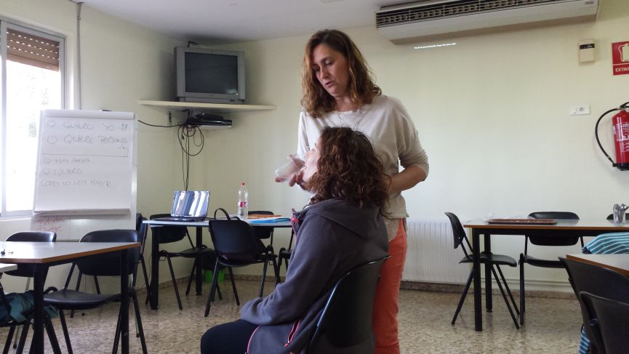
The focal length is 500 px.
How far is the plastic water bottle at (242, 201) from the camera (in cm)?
427.0
